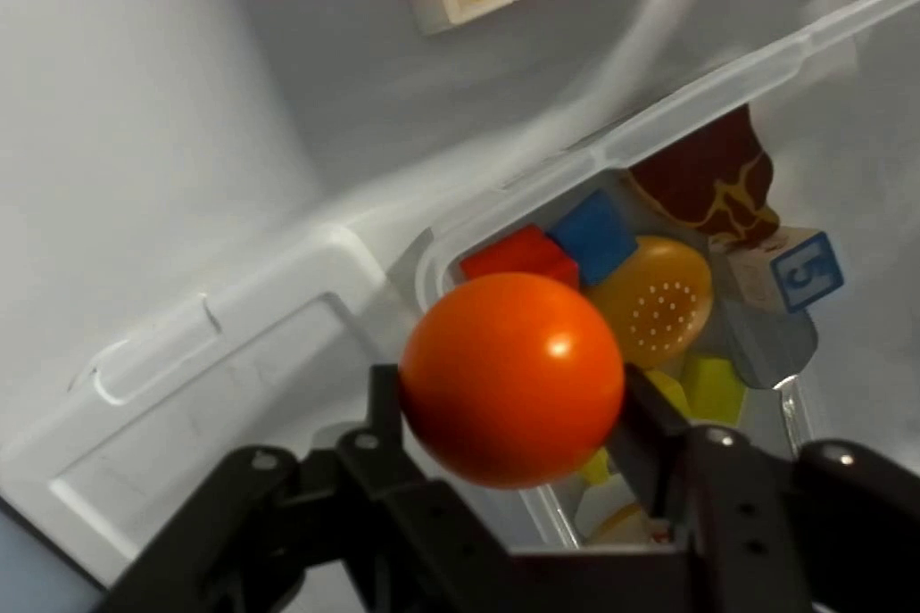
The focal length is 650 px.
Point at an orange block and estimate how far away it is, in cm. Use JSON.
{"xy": [513, 393], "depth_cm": 13.9}
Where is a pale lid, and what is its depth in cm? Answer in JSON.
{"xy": [170, 436], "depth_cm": 31.4}
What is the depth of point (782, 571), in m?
0.083
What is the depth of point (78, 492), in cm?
31.6
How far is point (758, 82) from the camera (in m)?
0.247
